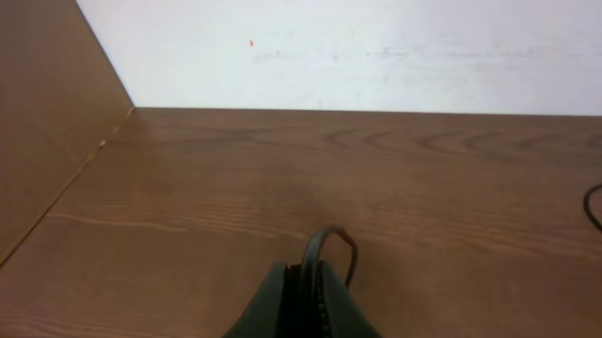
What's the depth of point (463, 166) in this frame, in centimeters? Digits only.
58.8
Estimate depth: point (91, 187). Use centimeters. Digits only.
61.4
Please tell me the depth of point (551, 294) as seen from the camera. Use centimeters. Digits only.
41.9
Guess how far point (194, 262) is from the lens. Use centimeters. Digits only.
48.8
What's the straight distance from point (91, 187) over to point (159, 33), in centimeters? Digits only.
35.1
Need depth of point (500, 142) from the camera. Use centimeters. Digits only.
62.6
